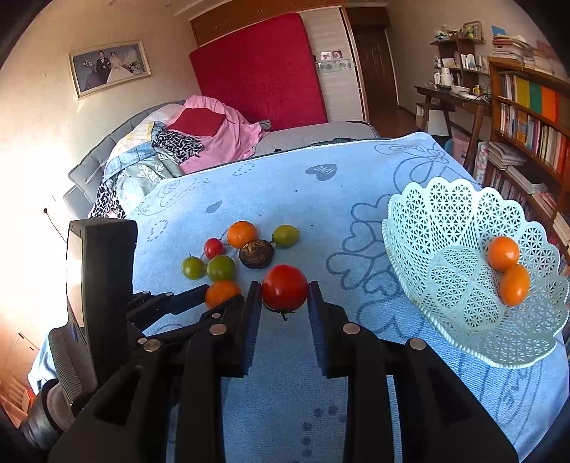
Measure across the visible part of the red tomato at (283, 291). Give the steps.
Actual size: about 2.6 cm
Endpoints: (274, 310), (295, 268)
Size in the image = sqrt((295 - 274)^2 + (310 - 268)^2) = 47 px
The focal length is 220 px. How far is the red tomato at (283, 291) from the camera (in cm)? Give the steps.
Depth = focal length * actual size / size in the image = 220 * 2.6 / 47 = 12.2 cm
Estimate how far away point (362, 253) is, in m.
0.231
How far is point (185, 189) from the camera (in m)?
0.502
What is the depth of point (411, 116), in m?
3.168
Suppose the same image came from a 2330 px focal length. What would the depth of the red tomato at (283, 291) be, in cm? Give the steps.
Depth = focal length * actual size / size in the image = 2330 * 2.6 / 47 = 128.9 cm
